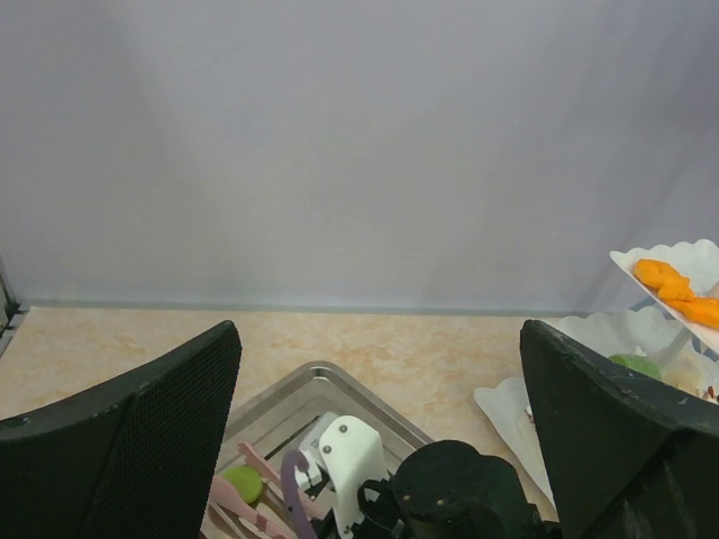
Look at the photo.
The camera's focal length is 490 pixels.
The surface at x=347, y=34 lies at roughly 53.5 cm from the camera.
The direct distance between the surface at x=349, y=228 and the surface at x=263, y=71 works out to 23.4 cm.
A string stretched from the surface at x=162, y=348 to the surface at x=394, y=319 would measure 32.7 cm.
The distance between the lens and the surface at x=426, y=202 is 67.5 cm.
The surface at x=349, y=228 appears at a camera distance of 68.3 cm.
The distance of the surface at x=347, y=34 from the surface at x=208, y=175 is about 23.9 cm.
Measured from the camera, the surface at x=162, y=348 is 63.1 cm away.
